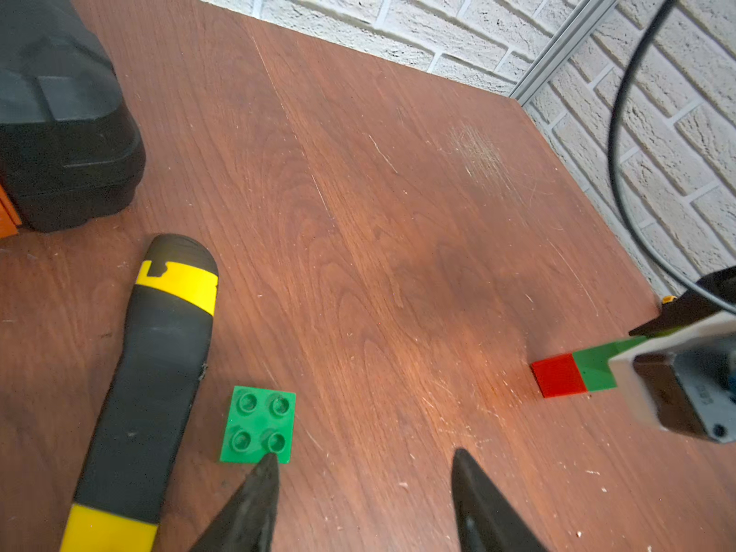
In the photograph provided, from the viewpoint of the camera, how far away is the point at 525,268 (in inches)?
14.58

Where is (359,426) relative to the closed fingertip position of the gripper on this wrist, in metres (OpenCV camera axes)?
(-0.006, 0.035, 0.097)

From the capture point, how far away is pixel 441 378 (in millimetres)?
238

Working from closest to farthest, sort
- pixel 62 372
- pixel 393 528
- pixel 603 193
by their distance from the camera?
pixel 62 372, pixel 393 528, pixel 603 193

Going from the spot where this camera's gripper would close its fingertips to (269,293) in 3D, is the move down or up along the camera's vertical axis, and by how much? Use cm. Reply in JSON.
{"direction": "up", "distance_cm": 4.2}

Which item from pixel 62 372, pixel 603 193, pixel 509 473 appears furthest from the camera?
pixel 603 193

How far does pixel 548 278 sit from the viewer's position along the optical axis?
0.384 meters

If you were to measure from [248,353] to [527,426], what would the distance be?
0.229 metres

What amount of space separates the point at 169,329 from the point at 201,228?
2.96 inches

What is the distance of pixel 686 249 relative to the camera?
54.0 cm

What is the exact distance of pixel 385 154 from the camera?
34.7cm

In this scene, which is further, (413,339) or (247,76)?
(247,76)

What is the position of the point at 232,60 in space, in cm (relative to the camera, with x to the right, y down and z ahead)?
(-13.0, -19.3, 30.2)

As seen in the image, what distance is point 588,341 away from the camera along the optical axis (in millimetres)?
360

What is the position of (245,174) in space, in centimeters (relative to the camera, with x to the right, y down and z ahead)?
(-9.6, -7.4, 24.3)

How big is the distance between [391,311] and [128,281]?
0.169 metres

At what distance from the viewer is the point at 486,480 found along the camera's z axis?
0.078 metres

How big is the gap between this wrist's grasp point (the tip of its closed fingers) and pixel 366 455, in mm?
103

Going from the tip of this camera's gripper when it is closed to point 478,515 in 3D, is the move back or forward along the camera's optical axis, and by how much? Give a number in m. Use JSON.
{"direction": "back", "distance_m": 0.024}

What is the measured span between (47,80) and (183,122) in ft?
0.416

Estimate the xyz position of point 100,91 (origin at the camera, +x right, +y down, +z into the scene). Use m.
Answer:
(-0.113, -0.073, 0.133)

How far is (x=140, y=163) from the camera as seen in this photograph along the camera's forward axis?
0.160 meters

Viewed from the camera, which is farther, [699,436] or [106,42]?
[106,42]

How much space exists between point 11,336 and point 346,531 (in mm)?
181

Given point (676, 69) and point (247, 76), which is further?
point (676, 69)

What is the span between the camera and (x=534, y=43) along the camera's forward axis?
61.9 centimetres

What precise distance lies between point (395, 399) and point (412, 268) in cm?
11.2
